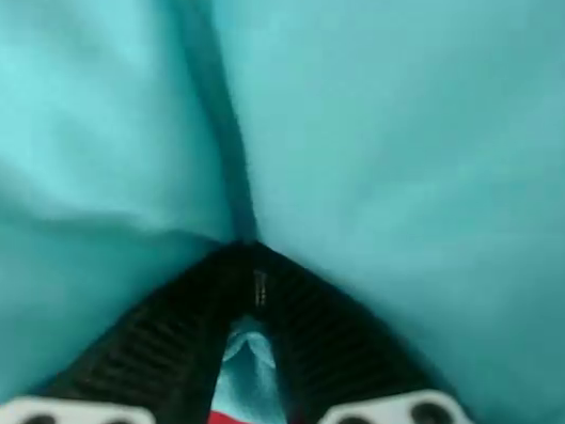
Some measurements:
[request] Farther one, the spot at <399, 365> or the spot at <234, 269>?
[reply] The spot at <234, 269>, it's more distant.
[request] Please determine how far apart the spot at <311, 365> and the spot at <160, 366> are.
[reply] Estimated: 0.028 m.
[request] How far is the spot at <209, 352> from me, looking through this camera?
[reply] 0.100 m from the camera.
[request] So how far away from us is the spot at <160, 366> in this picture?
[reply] It's 0.090 m away.
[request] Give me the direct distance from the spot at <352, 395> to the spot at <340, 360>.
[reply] Roughly 0.008 m.
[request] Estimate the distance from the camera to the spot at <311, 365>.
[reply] It's about 0.091 m away.
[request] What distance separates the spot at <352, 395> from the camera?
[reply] Somewhere near 0.085 m.
